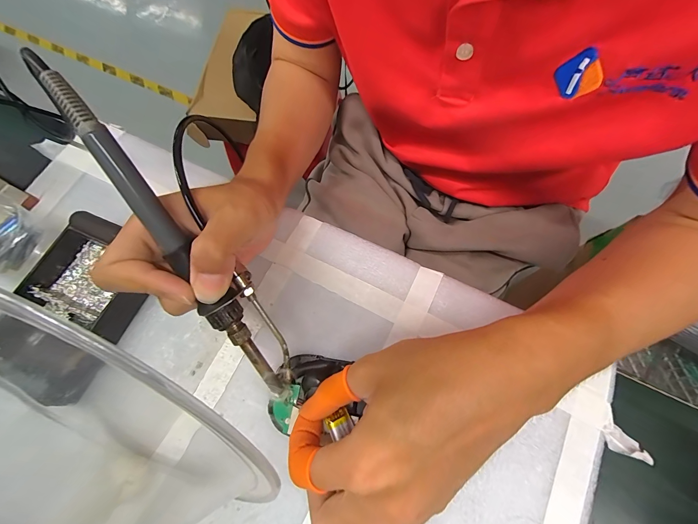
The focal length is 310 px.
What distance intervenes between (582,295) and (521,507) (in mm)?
140

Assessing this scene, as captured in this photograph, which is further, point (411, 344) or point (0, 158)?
point (0, 158)

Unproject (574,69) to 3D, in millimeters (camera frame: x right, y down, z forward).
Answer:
(143, -122, 195)

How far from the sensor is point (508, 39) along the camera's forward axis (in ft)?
0.643

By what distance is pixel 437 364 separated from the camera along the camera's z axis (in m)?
0.146

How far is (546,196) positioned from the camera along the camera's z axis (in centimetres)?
37.8

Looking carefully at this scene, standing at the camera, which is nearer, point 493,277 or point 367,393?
point 367,393

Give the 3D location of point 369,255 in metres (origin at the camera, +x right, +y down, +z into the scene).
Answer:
(0.017, -0.005, 0.260)

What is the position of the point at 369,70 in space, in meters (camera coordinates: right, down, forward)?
(0.020, -0.180, 0.289)

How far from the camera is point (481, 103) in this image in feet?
0.830

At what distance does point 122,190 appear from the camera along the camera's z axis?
0.523 ft

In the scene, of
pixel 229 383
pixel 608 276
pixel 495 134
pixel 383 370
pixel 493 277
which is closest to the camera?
pixel 383 370

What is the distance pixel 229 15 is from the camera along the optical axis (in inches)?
29.27

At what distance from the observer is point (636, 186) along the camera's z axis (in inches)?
23.05

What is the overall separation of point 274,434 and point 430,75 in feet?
1.001

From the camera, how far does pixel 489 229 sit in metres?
0.380

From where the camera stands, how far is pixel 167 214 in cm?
16.8

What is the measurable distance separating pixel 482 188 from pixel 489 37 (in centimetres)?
19.4

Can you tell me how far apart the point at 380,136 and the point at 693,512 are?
0.423 metres

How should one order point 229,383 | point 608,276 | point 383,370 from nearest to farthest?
1. point 383,370
2. point 608,276
3. point 229,383

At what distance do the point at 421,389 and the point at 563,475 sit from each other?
144mm

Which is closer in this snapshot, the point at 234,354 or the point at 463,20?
the point at 463,20

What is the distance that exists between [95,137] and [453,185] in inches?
13.37
